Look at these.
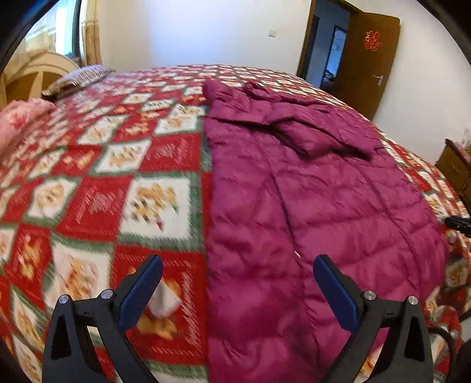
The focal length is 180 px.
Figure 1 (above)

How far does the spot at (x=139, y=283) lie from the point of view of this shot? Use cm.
Looks like 7.3 cm.

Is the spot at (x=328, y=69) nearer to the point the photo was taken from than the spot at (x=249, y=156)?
nope

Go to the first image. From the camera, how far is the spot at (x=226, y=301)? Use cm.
10.4 cm or so.

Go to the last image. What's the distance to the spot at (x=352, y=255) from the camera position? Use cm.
Around 14.1 cm.

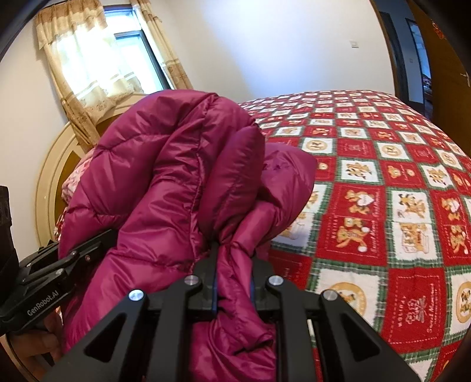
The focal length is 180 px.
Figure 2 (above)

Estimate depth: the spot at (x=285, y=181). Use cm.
13.0 cm or so.

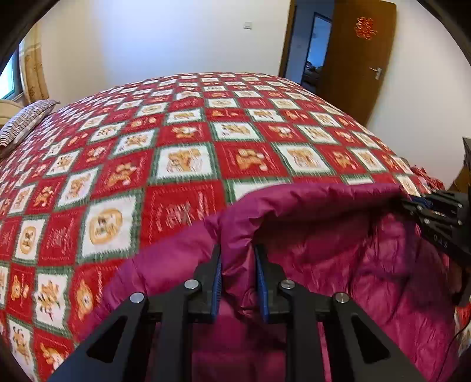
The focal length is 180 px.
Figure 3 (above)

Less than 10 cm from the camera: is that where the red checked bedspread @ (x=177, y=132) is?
nope

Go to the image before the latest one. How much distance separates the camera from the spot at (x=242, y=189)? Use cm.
About 10.5 cm.

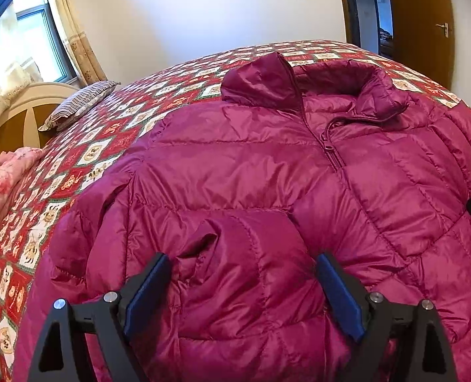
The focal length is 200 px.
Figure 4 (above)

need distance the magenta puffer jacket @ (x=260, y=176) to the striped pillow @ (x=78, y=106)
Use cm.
I get 134.8 cm.

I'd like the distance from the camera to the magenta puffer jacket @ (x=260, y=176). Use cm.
I'd estimate 13.7 cm.

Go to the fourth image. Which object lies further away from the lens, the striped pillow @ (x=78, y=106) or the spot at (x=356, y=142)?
I'd go with the striped pillow @ (x=78, y=106).

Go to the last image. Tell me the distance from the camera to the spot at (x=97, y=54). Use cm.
127.0 cm, roughly.

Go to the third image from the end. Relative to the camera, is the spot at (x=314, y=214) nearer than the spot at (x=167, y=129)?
nope

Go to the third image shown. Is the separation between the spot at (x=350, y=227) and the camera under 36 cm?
yep

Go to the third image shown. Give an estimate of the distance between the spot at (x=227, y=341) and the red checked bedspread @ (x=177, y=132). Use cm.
~32.3 cm

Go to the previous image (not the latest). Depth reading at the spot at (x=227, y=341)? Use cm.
It's 9.4 cm away.

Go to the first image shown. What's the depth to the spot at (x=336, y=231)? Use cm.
15.4 cm or so.

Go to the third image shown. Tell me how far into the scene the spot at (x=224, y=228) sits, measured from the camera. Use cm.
The spot at (x=224, y=228) sits about 11.5 cm away.

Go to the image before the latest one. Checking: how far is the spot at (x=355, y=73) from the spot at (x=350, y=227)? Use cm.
Close to 235.7 cm.

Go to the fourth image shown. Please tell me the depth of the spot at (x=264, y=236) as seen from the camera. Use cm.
Looks like 10.0 cm.

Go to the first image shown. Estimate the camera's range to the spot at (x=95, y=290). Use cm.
Depth: 10.3 cm.

